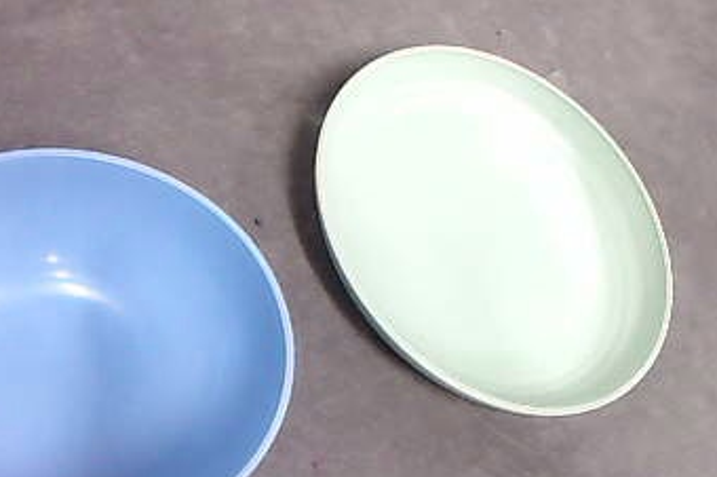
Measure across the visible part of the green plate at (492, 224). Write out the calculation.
Actual span ≈ 19.8 cm
Edge pixels: (354, 74), (629, 389)
Apparent span = sqrt((629 - 354)^2 + (389 - 74)^2) = 418 px
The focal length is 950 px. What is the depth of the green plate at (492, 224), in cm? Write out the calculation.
Distance from the camera = focal length * actual span / apparent span = 950 * 19.8 / 418 = 45.0 cm
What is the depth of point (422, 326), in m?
0.428
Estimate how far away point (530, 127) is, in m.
0.515
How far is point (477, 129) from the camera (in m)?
0.500
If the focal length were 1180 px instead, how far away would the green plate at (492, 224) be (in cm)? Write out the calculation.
Distance from the camera = focal length * actual span / apparent span = 1180 * 19.8 / 418 = 55.9 cm
